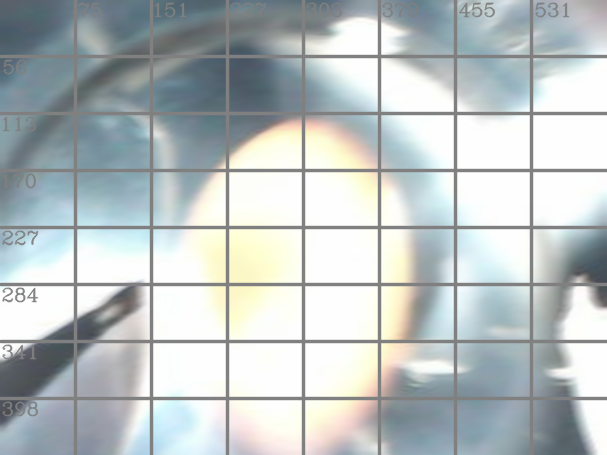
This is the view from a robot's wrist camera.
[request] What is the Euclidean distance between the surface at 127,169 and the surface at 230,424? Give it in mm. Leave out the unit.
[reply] 67
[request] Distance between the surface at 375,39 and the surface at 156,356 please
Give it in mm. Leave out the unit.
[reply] 96
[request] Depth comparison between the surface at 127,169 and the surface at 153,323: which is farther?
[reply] surface at 127,169
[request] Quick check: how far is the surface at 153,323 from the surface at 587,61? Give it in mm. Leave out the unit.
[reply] 119
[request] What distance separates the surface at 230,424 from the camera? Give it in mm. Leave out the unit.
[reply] 205
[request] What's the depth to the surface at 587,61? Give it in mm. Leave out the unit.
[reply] 187
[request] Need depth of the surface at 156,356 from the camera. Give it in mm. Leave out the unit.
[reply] 206
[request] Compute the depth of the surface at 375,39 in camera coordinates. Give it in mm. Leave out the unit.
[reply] 210
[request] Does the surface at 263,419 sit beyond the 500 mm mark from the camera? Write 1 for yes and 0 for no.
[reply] 0
